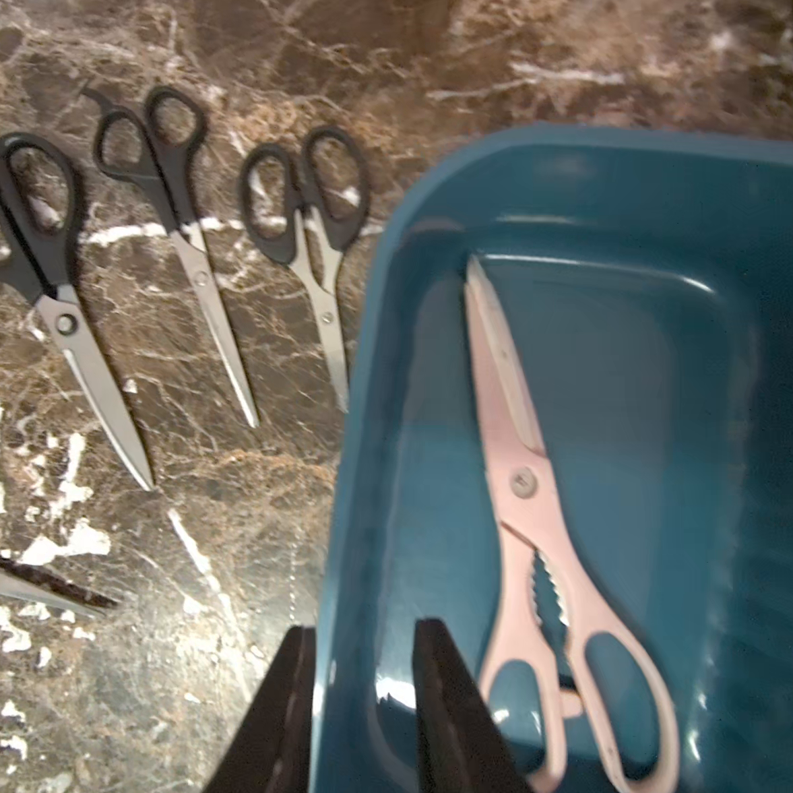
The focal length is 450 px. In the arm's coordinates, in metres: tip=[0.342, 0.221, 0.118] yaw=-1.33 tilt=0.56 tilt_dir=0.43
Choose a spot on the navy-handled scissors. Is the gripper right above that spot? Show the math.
Navy-handled scissors: pixel (335, 231)
Going straight down, the gripper lands at: (395, 543)
Error right in the picture ≈ -0.027 m
Error up in the picture ≈ 0.128 m
Picture right, in the arm's axes = (cos(yaw), sin(yaw)) = (cos(-1.33), sin(-1.33)) = (0.238, -0.971)
Picture up, in the arm's axes = (-sin(yaw), cos(yaw)) = (0.971, 0.238)
Move = error right * picture right + error up * picture up = -0.027 * (0.238, -0.971) + 0.128 * (0.971, 0.238) = (0.118, 0.057) m
Goal = tip + move = (0.342, 0.221) + (0.118, 0.057) = (0.460, 0.278) m
Length of the move = sqrt(0.118^2 + 0.057^2) = 0.131 m
Lined up (within 0.02 m)? 0.131 >= 0.02, so no
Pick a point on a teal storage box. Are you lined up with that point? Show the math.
Teal storage box: pixel (740, 296)
Going straight down, the gripper lands at: (395, 543)
Error right in the picture ≈ 0.136 m
Error up in the picture ≈ 0.095 m
Picture right, in the arm's axes = (cos(yaw), sin(yaw)) = (cos(-1.33), sin(-1.33)) = (0.238, -0.971)
Picture up, in the arm's axes = (-sin(yaw), cos(yaw)) = (0.971, 0.238)
Move = error right * picture right + error up * picture up = 0.136 * (0.238, -0.971) + 0.095 * (0.971, 0.238) = (0.125, -0.109) m
Goal = tip + move = (0.342, 0.221) + (0.125, -0.109) = (0.467, 0.112) m
Length of the move = sqrt(0.125^2 + (-0.109)^2) = 0.166 m
Lined up (within 0.02 m)? 0.166 >= 0.02, so no
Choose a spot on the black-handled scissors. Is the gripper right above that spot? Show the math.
Black-handled scissors: pixel (155, 172)
Going straight down, the gripper lands at: (395, 543)
Error right in the picture ≈ -0.111 m
Error up in the picture ≈ 0.156 m
Picture right, in the arm's axes = (cos(yaw), sin(yaw)) = (cos(-1.33), sin(-1.33)) = (0.238, -0.971)
Picture up, in the arm's axes = (-sin(yaw), cos(yaw)) = (0.971, 0.238)
Move = error right * picture right + error up * picture up = -0.111 * (0.238, -0.971) + 0.156 * (0.971, 0.238) = (0.125, 0.145) m
Goal = tip + move = (0.342, 0.221) + (0.125, 0.145) = (0.467, 0.366) m
Length of the move = sqrt(0.125^2 + 0.145^2) = 0.191 m
Lined up (within 0.02 m)? 0.191 >= 0.02, so no
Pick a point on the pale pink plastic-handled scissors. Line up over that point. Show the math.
Pale pink plastic-handled scissors: pixel (529, 523)
Going straight down, the gripper lands at: (395, 543)
Error right in the picture ≈ 0.054 m
Error up in the picture ≈ 0.010 m
Picture right, in the arm's axes = (cos(yaw), sin(yaw)) = (cos(-1.33), sin(-1.33)) = (0.238, -0.971)
Picture up, in the arm's axes = (-sin(yaw), cos(yaw)) = (0.971, 0.238)
Move = error right * picture right + error up * picture up = 0.054 * (0.238, -0.971) + 0.010 * (0.971, 0.238) = (0.023, -0.050) m
Goal = tip + move = (0.342, 0.221) + (0.023, -0.050) = (0.365, 0.171) m
Length of the move = sqrt(0.023^2 + (-0.050)^2) = 0.055 m
Lined up before moving (within 0.02 m)? 0.055 >= 0.02, so no
